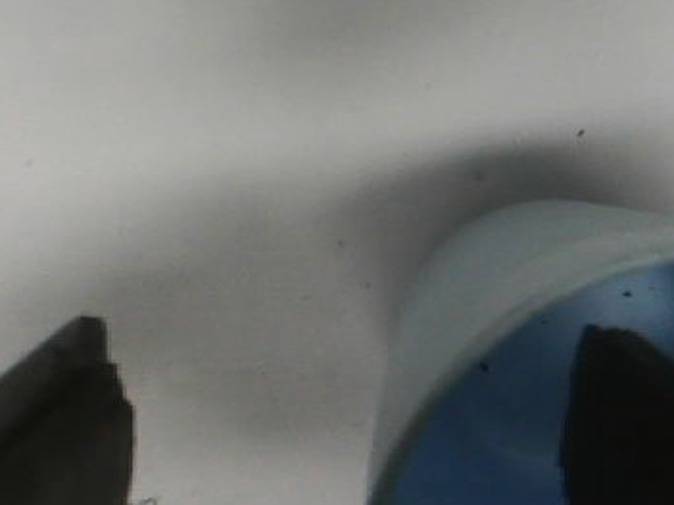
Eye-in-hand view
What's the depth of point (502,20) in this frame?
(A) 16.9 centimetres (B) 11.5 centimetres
(A) 16.9 centimetres
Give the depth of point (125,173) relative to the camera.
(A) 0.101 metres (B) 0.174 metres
(B) 0.174 metres
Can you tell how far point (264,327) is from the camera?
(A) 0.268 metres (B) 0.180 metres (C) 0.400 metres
(B) 0.180 metres
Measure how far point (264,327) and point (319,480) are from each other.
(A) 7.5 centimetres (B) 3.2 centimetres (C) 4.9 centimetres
(B) 3.2 centimetres
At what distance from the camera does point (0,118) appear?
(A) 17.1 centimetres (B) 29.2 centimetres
(A) 17.1 centimetres
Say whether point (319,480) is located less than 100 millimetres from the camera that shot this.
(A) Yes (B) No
(B) No
